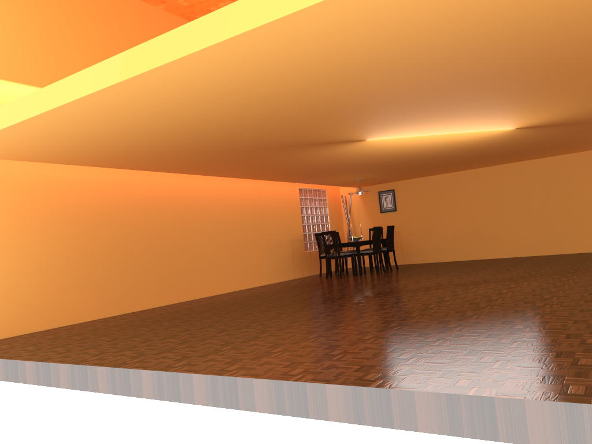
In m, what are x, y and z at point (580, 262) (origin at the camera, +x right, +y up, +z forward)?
(3.93, -0.56, 7.08)

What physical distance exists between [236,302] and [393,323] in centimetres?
297

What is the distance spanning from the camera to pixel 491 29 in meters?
2.83

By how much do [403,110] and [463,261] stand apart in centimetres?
598

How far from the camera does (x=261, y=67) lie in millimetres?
3062

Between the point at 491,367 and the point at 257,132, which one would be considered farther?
the point at 257,132

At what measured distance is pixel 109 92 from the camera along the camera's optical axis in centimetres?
325

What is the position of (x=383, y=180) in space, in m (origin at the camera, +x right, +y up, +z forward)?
(1.70, 0.82, 10.03)

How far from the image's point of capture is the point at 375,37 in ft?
9.14

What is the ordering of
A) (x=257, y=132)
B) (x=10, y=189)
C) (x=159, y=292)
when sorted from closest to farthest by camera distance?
(x=257, y=132), (x=10, y=189), (x=159, y=292)

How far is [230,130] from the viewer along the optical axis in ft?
15.1

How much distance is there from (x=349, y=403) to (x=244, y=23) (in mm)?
1871

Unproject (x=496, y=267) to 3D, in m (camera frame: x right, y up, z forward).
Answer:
(2.93, -0.67, 7.51)

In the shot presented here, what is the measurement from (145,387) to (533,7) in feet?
9.68

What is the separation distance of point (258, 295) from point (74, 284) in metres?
2.35

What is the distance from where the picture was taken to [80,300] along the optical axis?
19.1ft

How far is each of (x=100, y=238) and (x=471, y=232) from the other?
674 cm

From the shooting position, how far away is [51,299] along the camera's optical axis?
5.54 metres

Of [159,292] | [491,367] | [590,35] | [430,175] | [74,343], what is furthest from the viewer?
[430,175]

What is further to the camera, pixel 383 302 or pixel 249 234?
pixel 249 234

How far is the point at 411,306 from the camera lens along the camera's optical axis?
4.50 meters

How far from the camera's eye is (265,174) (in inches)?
299

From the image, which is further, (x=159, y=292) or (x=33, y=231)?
(x=159, y=292)
